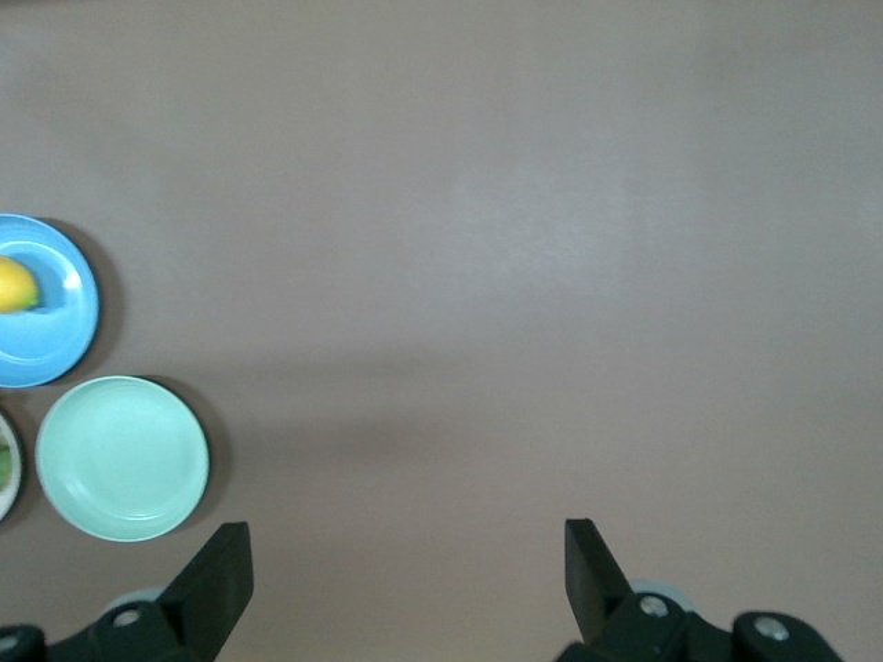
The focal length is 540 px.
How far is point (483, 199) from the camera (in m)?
0.605
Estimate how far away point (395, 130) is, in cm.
60.1
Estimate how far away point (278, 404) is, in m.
0.635
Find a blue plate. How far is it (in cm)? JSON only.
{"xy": [44, 338], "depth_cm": 62.0}
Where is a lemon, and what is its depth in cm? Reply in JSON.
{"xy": [20, 293], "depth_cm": 58.5}
